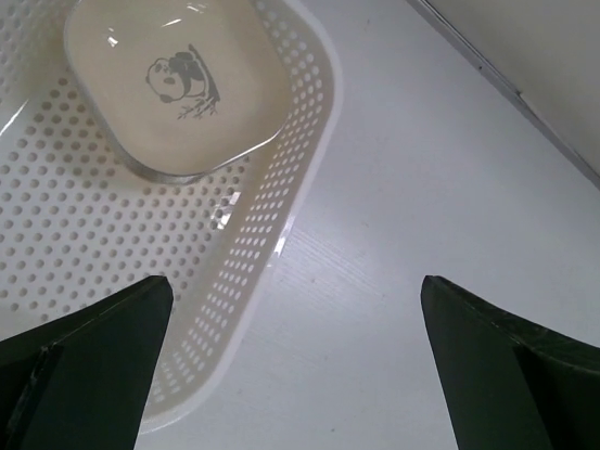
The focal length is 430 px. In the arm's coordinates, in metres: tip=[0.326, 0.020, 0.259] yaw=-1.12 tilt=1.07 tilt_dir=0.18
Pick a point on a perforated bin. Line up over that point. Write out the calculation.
Perforated bin: at (63, 227)
Going straight down, the gripper lands at: (181, 288)
Gap right in the picture ≈ -0.092 m
Gap up in the picture ≈ 0.048 m
Picture right, in the arm's axes = (cos(yaw), sin(yaw)) = (cos(-1.12), sin(-1.12)) = (0.436, -0.900)
Picture up, in the arm's axes = (-sin(yaw), cos(yaw)) = (0.900, 0.436)
Move = gap right * picture right + gap up * picture up = -0.092 * (0.436, -0.900) + 0.048 * (0.900, 0.436) = (0.003, 0.104) m
Goal = tip + move = (0.326, 0.020) + (0.003, 0.104) = (0.329, 0.124) m
Distance to move = sqrt(0.003^2 + 0.104^2) = 0.104 m
Lined up before the move (within 0.02 m)? 0.104 >= 0.02, so no
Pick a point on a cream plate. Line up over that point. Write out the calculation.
Cream plate: at (176, 64)
Going straight down, the gripper lands at: (181, 288)
Gap right in the picture ≈ -0.017 m
Gap up in the picture ≈ 0.176 m
Picture right, in the arm's axes = (cos(yaw), sin(yaw)) = (cos(-1.12), sin(-1.12)) = (0.436, -0.900)
Picture up, in the arm's axes = (-sin(yaw), cos(yaw)) = (0.900, 0.436)
Move = gap right * picture right + gap up * picture up = -0.017 * (0.436, -0.900) + 0.176 * (0.900, 0.436) = (0.151, 0.092) m
Goal = tip + move = (0.326, 0.020) + (0.151, 0.092) = (0.477, 0.112) m
Distance to move = sqrt(0.151^2 + 0.092^2) = 0.177 m
Lined up before the move (within 0.02 m)? 0.177 >= 0.02, so no
